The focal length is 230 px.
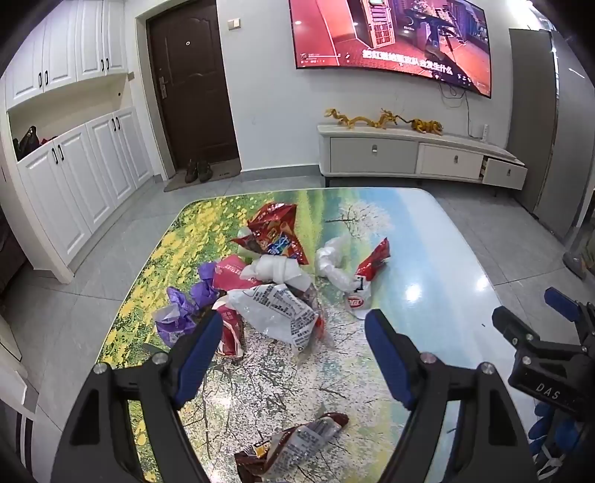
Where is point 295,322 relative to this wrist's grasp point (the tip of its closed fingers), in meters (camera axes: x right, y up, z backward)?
(0.001, -0.036, -0.089)

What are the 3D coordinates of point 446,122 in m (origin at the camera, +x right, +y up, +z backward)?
(1.171, 0.991, -1.266)

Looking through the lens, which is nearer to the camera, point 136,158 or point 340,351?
point 340,351

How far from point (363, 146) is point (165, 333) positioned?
1.36 meters

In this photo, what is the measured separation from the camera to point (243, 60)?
1.10 meters

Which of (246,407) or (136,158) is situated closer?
(246,407)

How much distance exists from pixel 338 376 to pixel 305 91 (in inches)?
62.35

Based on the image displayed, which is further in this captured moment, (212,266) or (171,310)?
(212,266)

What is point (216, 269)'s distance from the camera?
10.82 inches

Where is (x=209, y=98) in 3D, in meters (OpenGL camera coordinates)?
(-0.825, 1.478, -1.749)

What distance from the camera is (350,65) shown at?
41.36 inches

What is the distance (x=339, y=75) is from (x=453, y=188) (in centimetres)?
119.1

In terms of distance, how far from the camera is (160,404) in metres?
0.05

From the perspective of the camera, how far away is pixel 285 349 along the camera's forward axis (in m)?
0.23

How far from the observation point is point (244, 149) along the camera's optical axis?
1572 millimetres

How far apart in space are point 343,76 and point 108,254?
2002mm

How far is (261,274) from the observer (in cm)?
25.3

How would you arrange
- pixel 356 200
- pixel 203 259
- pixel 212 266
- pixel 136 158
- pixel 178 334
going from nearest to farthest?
pixel 178 334, pixel 212 266, pixel 203 259, pixel 356 200, pixel 136 158

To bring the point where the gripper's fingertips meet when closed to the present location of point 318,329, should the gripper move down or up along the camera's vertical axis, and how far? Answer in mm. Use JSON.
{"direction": "down", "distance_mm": 49}

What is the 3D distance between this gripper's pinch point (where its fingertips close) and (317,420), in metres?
0.10

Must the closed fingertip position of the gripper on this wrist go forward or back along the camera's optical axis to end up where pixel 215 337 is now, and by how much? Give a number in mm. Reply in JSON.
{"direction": "back", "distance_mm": 36}

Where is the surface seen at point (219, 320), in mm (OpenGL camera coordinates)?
(-35, -33, -101)

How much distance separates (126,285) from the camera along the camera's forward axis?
3.195 ft

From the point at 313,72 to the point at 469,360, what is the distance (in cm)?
161.7

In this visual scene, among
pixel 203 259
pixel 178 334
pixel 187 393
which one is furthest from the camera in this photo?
pixel 203 259

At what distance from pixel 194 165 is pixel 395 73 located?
183.4 centimetres

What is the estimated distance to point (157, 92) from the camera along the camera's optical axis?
5.347ft
